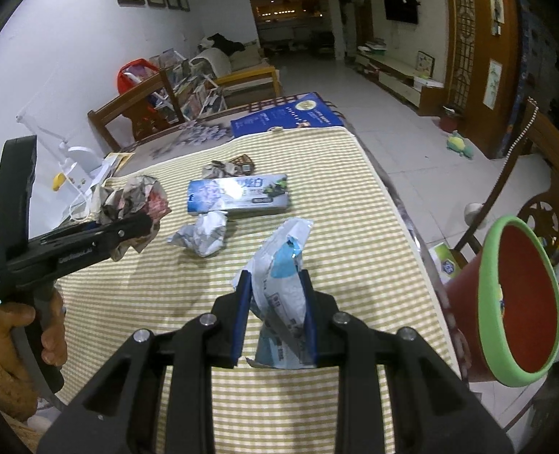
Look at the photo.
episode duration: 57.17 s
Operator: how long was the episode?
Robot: 57.17 s
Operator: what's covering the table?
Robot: The table has a cream and white checked cloth on it.
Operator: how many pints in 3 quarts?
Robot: 6 pints
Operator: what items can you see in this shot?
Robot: crumpled wrappers, blue boxes, chairs, a bin
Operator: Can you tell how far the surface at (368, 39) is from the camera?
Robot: Somewhere near 2563 millimetres.
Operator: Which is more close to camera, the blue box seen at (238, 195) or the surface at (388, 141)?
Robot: The blue box seen at (238, 195) is closer.
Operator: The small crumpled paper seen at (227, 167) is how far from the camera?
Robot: About 341 millimetres.
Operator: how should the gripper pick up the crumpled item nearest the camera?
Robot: gently, pinching a raised fold
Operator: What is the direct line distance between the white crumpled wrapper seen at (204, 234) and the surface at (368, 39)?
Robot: Close to 4280 millimetres.
